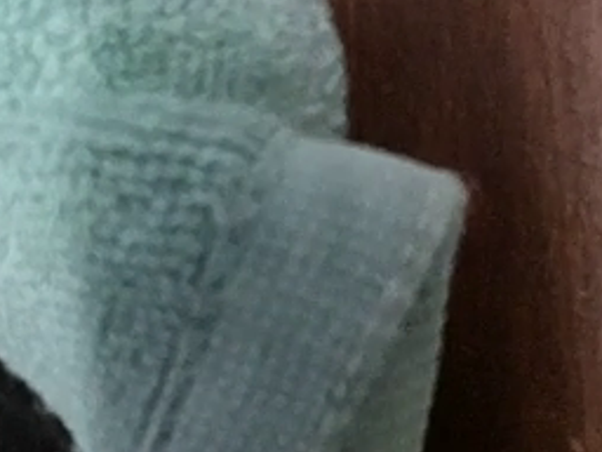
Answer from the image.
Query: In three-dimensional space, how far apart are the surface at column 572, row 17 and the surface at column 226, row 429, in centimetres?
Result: ~5.8 centimetres
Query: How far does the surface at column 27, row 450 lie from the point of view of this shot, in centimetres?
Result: ~7.2 centimetres
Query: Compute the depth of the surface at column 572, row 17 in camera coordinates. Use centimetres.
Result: ~8.5 centimetres
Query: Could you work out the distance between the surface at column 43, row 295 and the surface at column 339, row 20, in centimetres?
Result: ~5.3 centimetres
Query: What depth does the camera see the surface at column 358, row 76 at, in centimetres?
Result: ~9.6 centimetres
